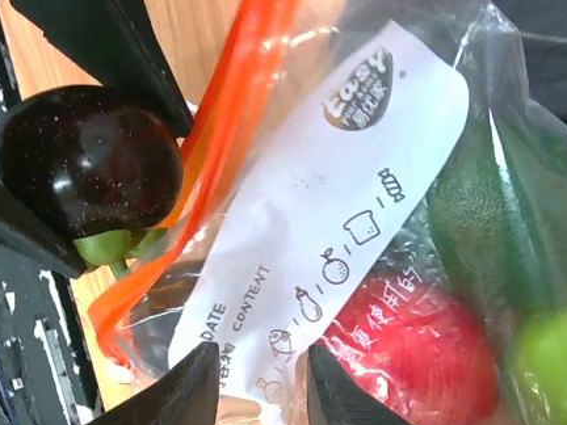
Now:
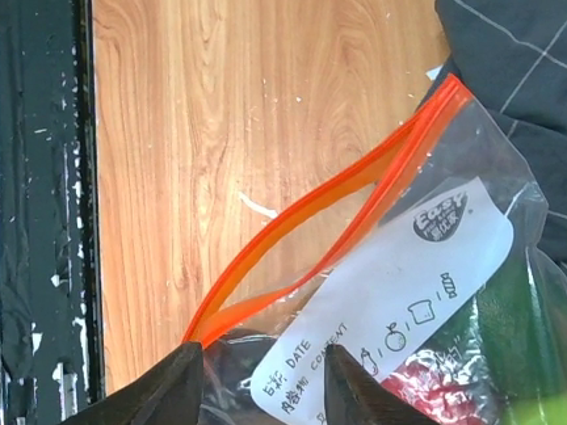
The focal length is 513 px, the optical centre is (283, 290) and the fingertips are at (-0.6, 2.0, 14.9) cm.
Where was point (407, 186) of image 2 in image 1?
[279, 71]
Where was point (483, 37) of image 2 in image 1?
out of view
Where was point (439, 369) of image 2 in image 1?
[394, 299]
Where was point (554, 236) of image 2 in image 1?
out of view
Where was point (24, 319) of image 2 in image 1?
out of view
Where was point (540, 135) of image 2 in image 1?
out of view
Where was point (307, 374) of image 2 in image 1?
[231, 338]
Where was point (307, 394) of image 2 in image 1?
[240, 359]
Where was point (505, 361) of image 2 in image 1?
[477, 279]
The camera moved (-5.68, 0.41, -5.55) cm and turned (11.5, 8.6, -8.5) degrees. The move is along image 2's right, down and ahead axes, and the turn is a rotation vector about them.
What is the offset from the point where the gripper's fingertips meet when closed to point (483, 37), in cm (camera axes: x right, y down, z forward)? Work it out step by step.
Same point in image 1: out of view, so can't triangulate
Depth by eye ≈ 26.6 cm
Right of the camera ≈ 10.5 cm
Down from the camera ≈ -13.3 cm
Offset = (right, down, depth) − fingertips = (10.5, -13.3, 26.6) − (-0.6, 2.0, 14.9) = (11.1, -15.3, 11.7) cm
Between the fingers? no
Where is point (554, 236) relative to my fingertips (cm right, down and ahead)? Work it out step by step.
Same point in image 1: out of view, so can't triangulate
Depth by eye ≈ 28.3 cm
Right of the camera ≈ 15.1 cm
Down from the camera ≈ -3.0 cm
Offset = (right, down, depth) − fingertips = (15.1, -3.0, 28.3) − (-0.6, 2.0, 14.9) = (15.7, -5.0, 13.4) cm
Between the fingers? no
